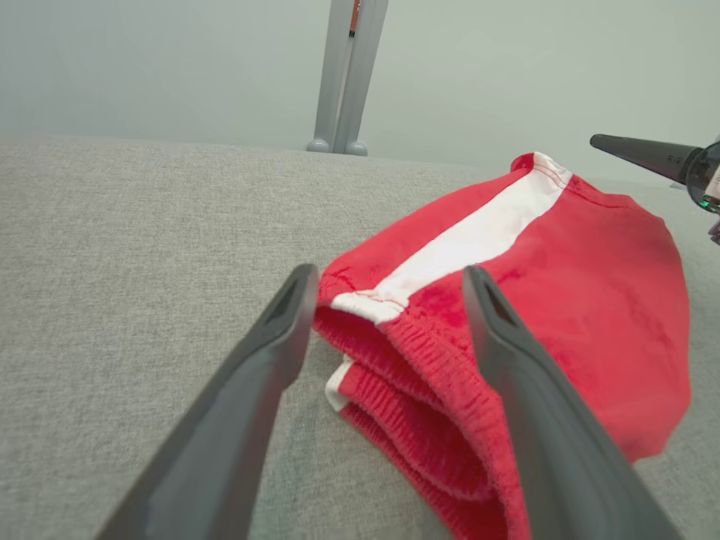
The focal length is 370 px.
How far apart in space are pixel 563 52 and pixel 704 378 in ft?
2.001

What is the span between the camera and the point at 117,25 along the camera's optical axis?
446 millimetres

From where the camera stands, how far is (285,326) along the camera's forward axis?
8.1cm

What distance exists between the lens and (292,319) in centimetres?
8.3

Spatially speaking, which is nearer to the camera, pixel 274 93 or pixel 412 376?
pixel 412 376

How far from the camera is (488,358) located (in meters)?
0.083

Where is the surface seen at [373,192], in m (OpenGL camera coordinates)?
(0.011, 0.062, -0.287)

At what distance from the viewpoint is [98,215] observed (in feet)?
0.684

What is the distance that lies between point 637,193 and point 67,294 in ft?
1.831

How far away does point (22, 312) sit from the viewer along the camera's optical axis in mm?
159

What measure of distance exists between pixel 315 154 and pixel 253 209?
4.59 inches

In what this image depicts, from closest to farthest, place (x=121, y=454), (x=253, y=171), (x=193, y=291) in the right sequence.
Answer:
1. (x=121, y=454)
2. (x=193, y=291)
3. (x=253, y=171)

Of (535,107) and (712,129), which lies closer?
(535,107)

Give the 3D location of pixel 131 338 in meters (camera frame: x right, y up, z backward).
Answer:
(-0.097, -0.029, -0.159)

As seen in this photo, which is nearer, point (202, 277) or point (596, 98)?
point (202, 277)

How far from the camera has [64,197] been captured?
8.45 inches

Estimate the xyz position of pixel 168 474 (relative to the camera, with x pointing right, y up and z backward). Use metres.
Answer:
(-0.028, -0.030, -0.055)

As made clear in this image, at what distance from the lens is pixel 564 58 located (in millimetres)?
608

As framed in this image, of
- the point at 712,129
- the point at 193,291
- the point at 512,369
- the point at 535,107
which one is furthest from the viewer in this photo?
the point at 712,129

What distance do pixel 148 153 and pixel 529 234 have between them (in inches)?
11.14

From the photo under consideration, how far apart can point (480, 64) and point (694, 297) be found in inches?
19.06

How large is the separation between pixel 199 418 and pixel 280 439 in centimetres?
9.0

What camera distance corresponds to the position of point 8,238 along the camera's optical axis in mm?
185
